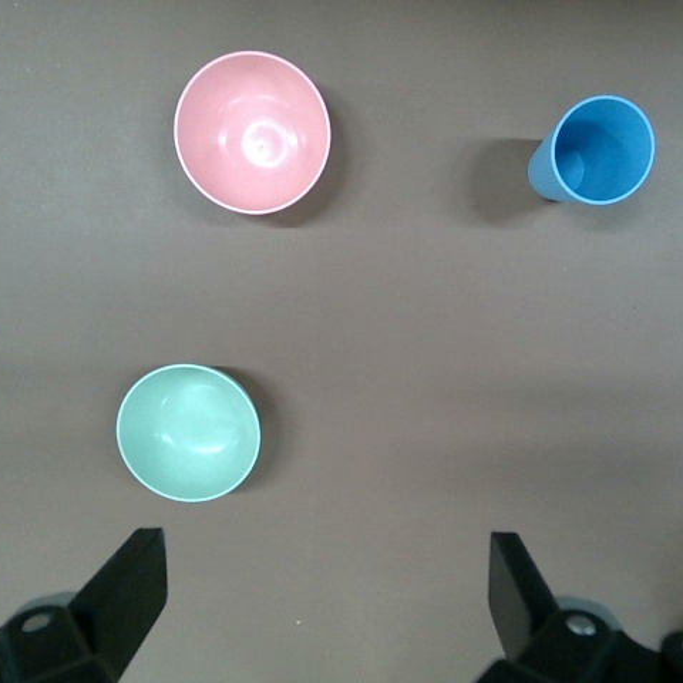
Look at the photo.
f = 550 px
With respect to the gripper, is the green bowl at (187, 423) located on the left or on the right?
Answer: Left
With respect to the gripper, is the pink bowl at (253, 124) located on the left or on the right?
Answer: Left
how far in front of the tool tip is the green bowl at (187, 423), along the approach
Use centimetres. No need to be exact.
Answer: 40cm
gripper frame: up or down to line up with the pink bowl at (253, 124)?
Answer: Up
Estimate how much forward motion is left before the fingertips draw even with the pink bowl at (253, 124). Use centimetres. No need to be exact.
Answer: 38cm
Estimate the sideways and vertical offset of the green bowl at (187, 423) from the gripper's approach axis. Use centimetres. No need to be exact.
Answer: Left 17cm; down 7cm
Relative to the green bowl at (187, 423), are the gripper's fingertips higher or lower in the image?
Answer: Lower
